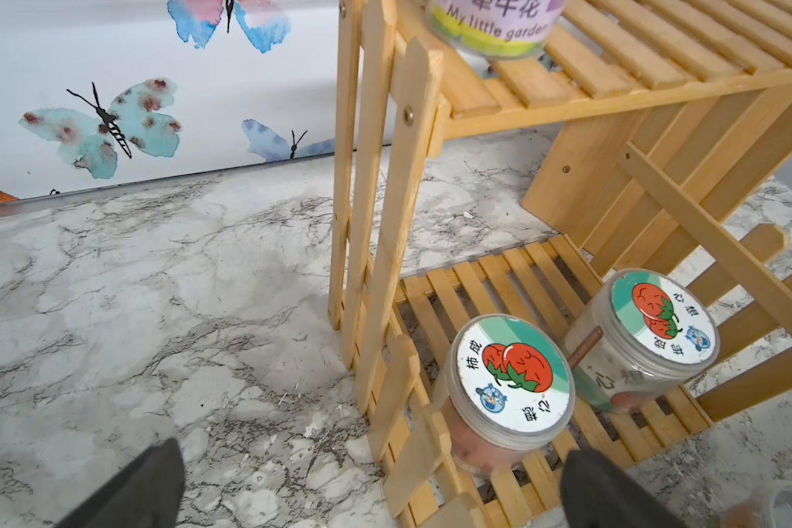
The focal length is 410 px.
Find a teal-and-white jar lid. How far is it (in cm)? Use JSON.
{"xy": [511, 389], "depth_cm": 26.2}
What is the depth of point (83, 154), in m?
0.451
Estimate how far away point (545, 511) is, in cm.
30.3
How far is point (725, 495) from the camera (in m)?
0.340
